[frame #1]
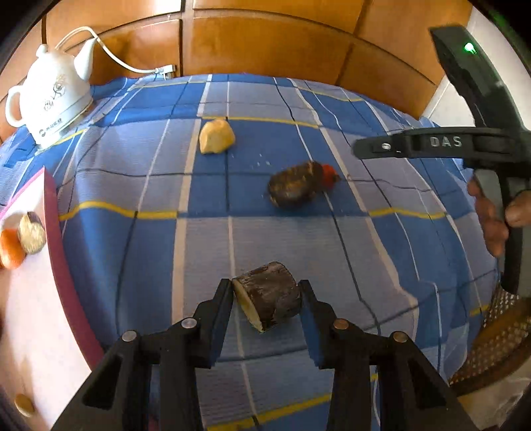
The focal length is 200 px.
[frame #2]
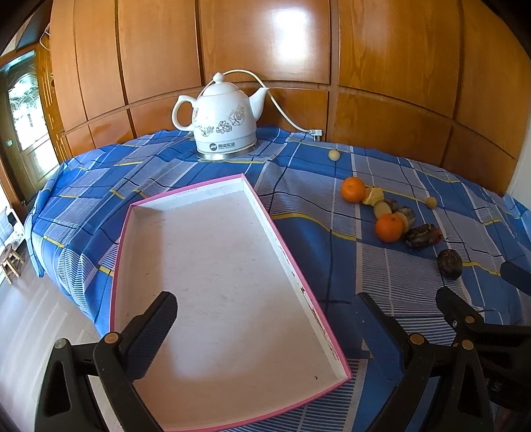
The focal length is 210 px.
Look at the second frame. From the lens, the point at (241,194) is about 12.7 inches away.
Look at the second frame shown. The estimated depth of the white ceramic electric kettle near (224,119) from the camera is 15.8 inches.
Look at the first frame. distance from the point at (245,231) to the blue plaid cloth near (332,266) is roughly 2.9 inches
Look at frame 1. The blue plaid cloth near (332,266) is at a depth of 6.0 inches.
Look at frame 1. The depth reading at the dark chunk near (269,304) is 3.6 inches.
